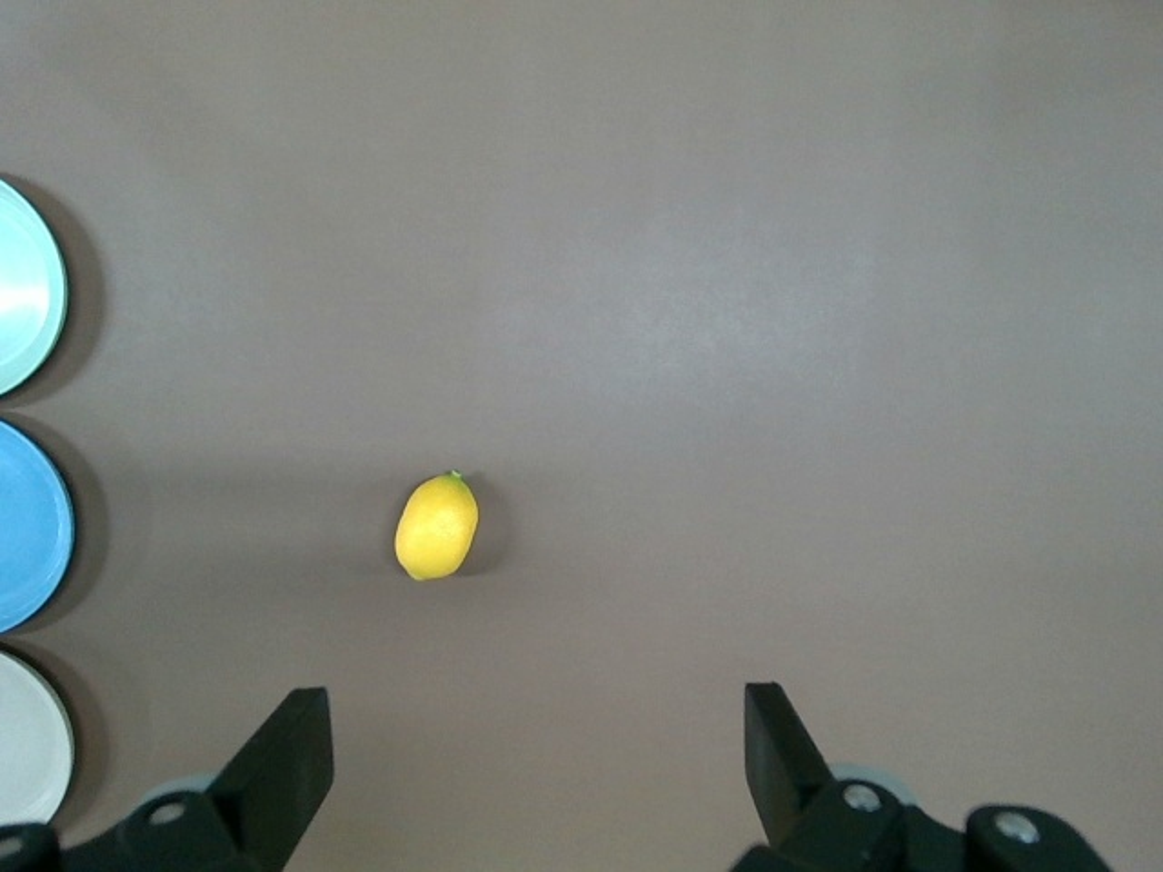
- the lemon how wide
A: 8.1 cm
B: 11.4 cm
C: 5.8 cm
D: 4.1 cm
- C: 5.8 cm
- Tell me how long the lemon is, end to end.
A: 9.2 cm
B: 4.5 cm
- A: 9.2 cm
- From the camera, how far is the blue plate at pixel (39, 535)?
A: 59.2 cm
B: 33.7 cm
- A: 59.2 cm
